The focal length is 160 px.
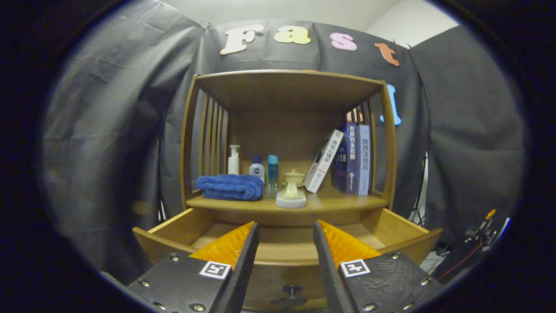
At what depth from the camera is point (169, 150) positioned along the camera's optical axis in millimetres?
699

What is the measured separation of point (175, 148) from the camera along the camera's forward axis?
2.331ft

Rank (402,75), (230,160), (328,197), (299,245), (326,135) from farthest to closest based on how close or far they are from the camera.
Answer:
(402,75) > (326,135) > (230,160) > (328,197) > (299,245)

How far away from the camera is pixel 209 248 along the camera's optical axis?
8.8 cm

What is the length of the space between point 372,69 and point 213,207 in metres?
1.172

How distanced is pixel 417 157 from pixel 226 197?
1.058 metres

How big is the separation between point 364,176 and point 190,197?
1.676 ft

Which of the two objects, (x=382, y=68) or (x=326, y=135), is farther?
(x=382, y=68)

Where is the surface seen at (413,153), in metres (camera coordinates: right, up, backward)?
(0.804, 0.025, -0.735)

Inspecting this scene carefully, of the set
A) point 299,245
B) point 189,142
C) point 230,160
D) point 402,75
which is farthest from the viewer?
point 402,75

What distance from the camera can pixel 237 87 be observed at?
17.79 inches

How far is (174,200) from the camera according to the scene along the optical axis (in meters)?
0.692

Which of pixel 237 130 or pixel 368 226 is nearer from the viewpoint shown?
pixel 368 226

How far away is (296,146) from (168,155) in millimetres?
633

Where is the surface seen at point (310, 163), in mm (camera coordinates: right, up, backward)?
(141, -34, -702)

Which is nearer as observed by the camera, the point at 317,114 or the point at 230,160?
the point at 230,160

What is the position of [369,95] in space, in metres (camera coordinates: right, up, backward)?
(0.298, 0.235, -0.449)

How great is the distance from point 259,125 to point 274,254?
58.3 centimetres

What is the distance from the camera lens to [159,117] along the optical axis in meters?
0.665

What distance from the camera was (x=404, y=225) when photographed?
0.810ft

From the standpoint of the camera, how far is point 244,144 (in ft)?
2.351

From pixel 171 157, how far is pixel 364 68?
123.7 centimetres

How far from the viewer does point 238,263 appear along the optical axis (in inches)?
2.90
